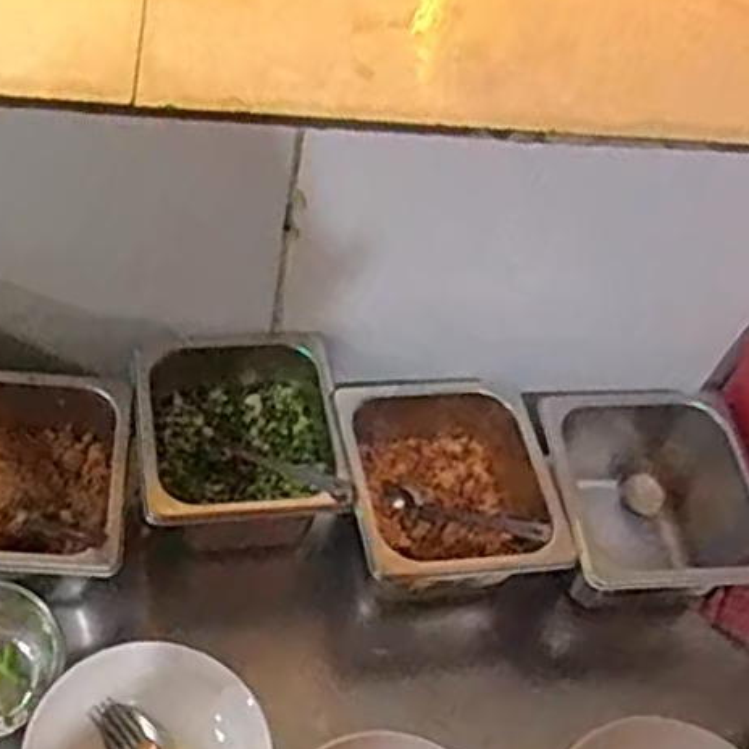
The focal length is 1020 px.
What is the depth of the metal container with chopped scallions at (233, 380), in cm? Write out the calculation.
Edges: (136, 445), (341, 445)
Physical size ~ 16.7 cm
Apparent size = 341 - 136 = 205 px
Depth = focal length * physical size / apparent size = 1020 * 16.7 / 205 = 83.1 cm
